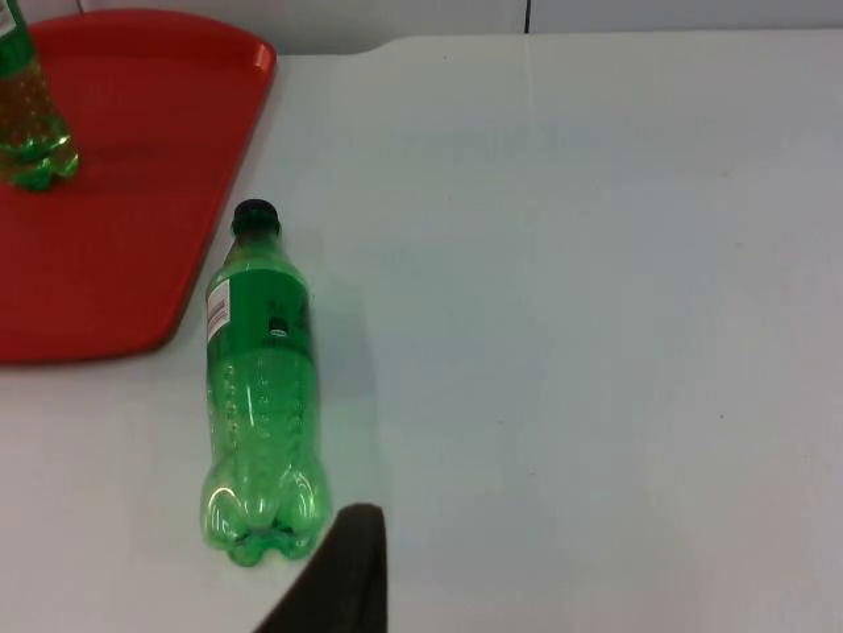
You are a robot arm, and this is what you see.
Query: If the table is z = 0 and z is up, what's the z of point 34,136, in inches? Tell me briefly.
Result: It's 1.7 inches up.
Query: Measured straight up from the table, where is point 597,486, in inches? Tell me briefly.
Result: Its height is 0.0 inches.
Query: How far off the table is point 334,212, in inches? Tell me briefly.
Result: Its height is 0.0 inches.
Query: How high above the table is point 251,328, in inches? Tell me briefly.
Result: It's 2.3 inches up.
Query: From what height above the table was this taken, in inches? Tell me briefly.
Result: It's 15.0 inches up.
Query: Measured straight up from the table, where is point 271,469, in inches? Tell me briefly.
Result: Its height is 1.7 inches.
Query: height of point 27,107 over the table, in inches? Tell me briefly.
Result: It's 2.6 inches up.
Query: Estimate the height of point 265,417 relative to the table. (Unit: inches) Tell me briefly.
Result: Its height is 2.0 inches.
